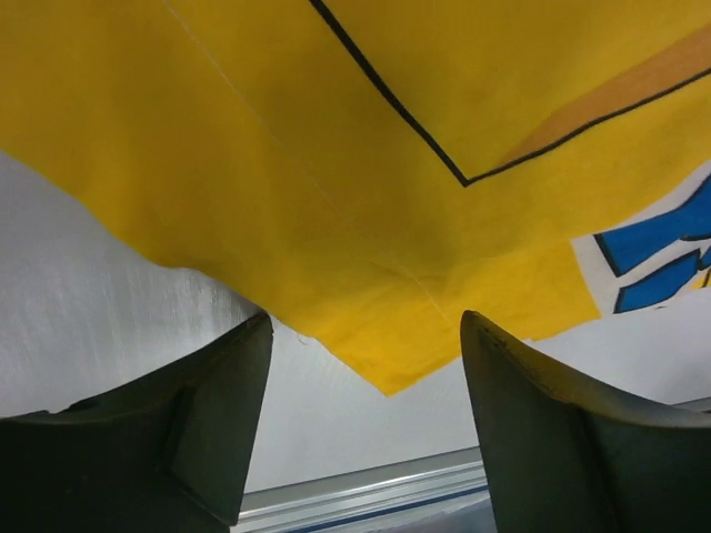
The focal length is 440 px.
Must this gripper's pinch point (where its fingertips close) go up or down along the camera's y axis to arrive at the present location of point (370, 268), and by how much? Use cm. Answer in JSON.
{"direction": "up", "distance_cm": 1.9}

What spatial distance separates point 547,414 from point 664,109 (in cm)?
10.1

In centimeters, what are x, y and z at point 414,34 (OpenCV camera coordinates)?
(1.1, -4.8, 9.0)

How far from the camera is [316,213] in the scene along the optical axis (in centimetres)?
11.9

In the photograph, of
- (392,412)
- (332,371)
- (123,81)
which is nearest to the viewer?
(123,81)

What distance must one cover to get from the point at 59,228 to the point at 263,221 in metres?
0.048

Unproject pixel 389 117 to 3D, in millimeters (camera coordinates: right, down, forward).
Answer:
(7, -36, 103)

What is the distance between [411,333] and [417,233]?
0.186ft

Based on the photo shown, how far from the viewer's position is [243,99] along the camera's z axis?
9.2 cm

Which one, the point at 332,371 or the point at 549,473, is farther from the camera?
the point at 332,371

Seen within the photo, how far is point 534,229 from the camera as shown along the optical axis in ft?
0.478

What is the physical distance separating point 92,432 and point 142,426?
1.2 cm

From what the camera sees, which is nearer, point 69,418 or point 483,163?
point 69,418

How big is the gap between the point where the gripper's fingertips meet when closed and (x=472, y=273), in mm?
43

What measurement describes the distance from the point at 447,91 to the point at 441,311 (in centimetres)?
9.1

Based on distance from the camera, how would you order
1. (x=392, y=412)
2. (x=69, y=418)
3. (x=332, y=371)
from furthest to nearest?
(x=392, y=412)
(x=332, y=371)
(x=69, y=418)

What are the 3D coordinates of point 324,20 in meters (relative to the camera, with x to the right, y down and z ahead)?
(-0.007, -0.048, 0.084)

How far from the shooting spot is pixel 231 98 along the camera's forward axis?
0.298ft

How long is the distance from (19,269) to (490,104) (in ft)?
0.406

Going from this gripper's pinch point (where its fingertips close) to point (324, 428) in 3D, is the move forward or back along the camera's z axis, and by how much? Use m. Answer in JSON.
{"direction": "forward", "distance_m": 0.072}

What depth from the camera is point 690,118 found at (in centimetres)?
12.8

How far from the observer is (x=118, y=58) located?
79 millimetres

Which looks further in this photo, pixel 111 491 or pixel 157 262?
pixel 157 262

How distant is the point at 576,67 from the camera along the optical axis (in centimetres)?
10.5

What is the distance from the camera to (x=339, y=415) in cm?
21.6

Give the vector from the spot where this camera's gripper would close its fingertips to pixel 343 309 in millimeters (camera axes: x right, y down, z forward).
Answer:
(-7, -4, 3)

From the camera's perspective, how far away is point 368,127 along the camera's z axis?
104 mm
